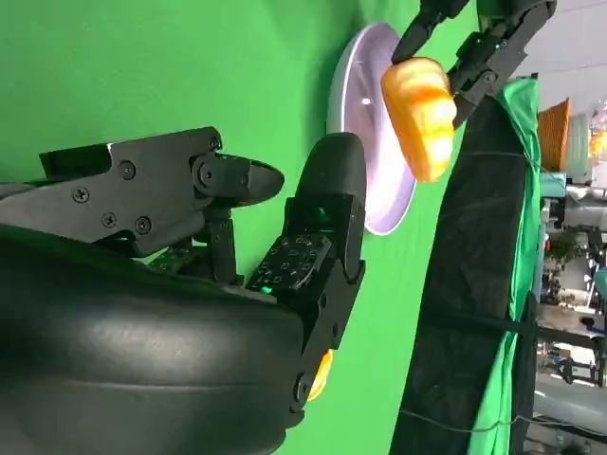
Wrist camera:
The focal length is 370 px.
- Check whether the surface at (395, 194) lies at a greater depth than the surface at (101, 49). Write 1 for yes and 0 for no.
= 1
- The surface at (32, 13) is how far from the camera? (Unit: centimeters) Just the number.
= 14.1
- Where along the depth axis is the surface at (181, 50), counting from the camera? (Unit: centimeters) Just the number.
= 19.4
